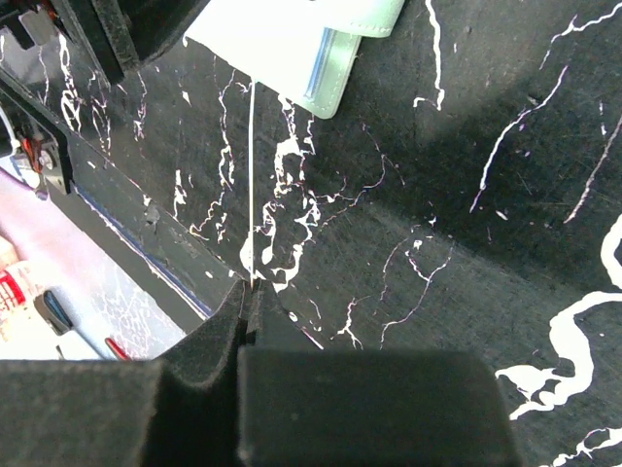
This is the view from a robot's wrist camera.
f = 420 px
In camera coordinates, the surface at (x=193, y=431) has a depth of 5.2 centimeters.
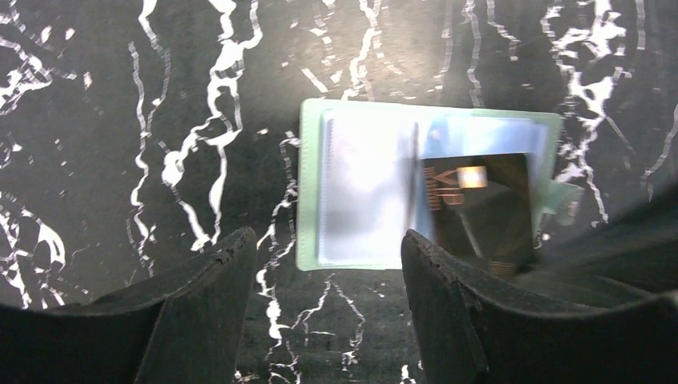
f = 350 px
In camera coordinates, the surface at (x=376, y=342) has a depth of 24.3 centimeters.
